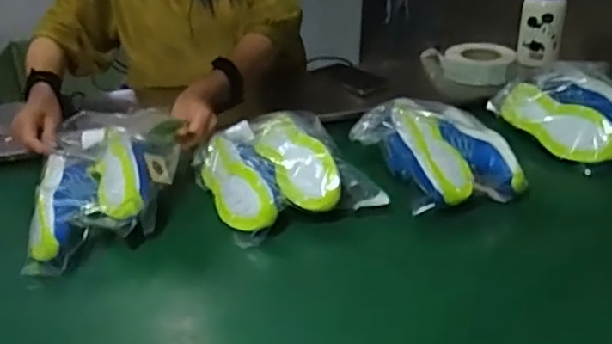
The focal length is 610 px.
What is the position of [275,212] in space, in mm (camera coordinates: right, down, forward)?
(-40, 53, 791)

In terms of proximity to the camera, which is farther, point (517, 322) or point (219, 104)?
point (219, 104)

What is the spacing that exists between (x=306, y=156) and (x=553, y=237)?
0.35 meters

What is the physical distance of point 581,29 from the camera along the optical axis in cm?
149.8

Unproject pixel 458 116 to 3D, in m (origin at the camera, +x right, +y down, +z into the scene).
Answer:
(0.239, -0.087, 0.955)

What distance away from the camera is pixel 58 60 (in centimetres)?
110.4

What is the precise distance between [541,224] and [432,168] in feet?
0.58

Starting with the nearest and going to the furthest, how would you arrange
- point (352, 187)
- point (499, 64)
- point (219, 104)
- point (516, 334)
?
1. point (516, 334)
2. point (352, 187)
3. point (219, 104)
4. point (499, 64)

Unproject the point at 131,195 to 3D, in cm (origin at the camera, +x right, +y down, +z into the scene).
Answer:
(-22.1, 3.0, 77.4)

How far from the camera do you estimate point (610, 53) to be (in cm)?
147.2

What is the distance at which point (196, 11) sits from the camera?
1.17 m

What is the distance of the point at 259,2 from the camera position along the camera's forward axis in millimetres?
1108

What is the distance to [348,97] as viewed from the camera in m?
1.17

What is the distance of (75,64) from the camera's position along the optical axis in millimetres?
1184

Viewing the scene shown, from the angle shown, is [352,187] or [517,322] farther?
[352,187]

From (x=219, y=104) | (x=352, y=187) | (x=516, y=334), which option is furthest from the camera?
(x=219, y=104)

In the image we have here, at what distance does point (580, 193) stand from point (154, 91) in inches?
33.10

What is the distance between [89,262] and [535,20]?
3.106 ft

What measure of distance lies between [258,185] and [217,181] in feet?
0.32

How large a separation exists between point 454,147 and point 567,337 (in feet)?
0.98

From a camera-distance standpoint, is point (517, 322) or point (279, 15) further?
point (279, 15)

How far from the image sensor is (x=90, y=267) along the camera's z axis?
77.0 cm

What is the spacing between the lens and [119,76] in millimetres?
1471
